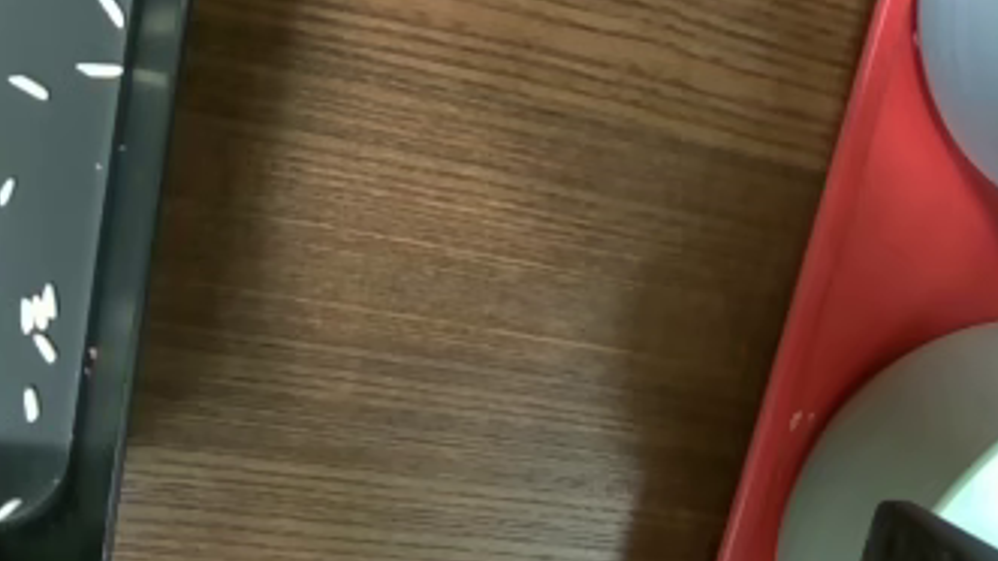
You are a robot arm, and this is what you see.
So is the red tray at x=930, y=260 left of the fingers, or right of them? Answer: right
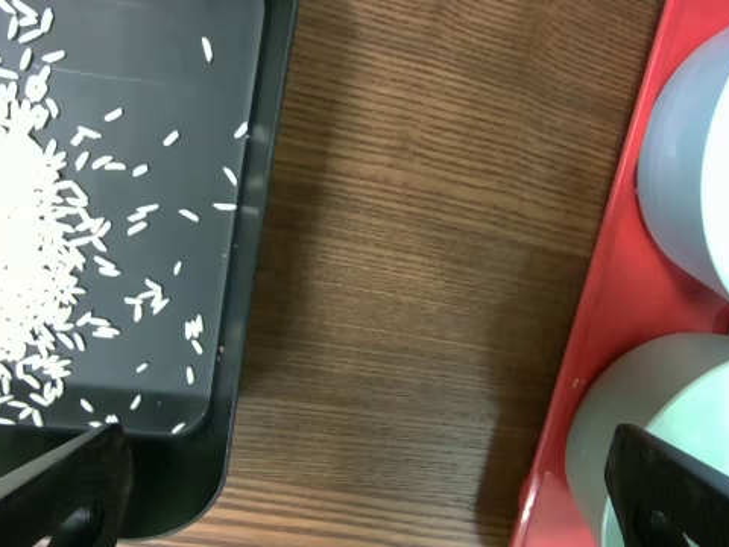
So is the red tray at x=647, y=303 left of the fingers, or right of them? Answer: right
